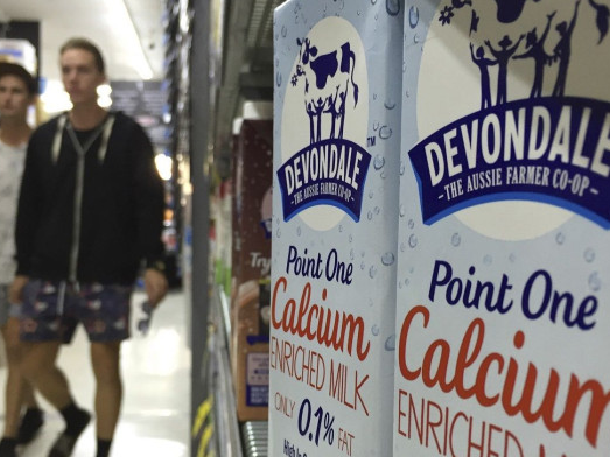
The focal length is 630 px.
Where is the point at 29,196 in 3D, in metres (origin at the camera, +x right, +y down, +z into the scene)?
(-1.04, -0.12, 2.35)

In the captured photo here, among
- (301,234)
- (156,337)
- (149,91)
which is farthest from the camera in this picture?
(149,91)

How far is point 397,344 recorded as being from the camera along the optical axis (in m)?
0.34

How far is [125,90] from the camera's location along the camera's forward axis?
10.5m

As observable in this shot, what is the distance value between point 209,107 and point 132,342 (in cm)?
373

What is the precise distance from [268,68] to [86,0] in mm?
7688

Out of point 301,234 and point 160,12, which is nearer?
point 301,234

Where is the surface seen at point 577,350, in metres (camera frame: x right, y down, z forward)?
(0.10, 0.04, 0.23)

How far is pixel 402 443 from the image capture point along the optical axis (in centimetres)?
33

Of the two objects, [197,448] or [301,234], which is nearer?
[301,234]

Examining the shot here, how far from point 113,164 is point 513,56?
2.09 metres

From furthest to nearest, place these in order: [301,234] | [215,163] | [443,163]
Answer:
[215,163] > [301,234] > [443,163]

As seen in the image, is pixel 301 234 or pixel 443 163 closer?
pixel 443 163

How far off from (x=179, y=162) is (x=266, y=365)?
3220 mm

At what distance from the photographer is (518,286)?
0.84 ft

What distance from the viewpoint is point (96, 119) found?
2.28 metres

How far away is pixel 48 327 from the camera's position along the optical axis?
86.9 inches

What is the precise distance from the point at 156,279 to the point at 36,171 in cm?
65

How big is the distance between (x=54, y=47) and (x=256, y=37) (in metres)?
10.5

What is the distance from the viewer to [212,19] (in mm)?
1724

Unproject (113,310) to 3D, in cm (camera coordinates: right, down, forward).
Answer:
(-67, 29, 217)

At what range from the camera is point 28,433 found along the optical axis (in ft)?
9.39

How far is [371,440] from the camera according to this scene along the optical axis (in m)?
0.37
